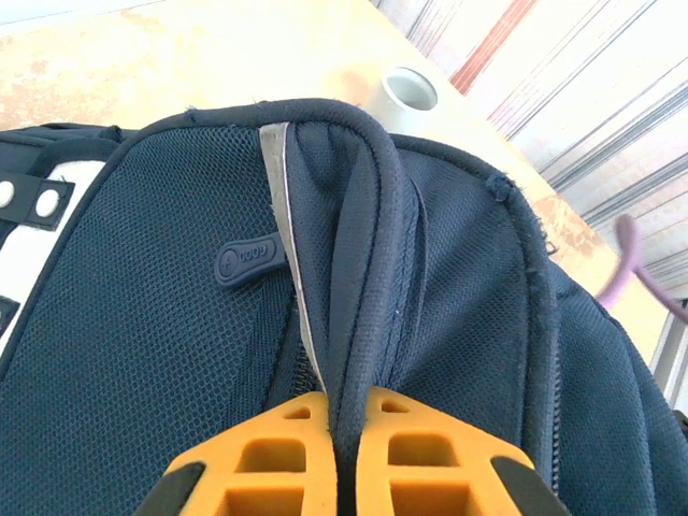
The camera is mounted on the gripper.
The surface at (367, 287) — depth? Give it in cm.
8.1 cm
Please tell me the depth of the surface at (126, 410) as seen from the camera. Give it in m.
0.107 m
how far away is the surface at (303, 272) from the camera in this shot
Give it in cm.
9.5 cm
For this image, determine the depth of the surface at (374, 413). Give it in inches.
3.1 in
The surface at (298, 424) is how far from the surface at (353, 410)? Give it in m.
0.010 m
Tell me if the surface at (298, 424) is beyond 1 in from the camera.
yes
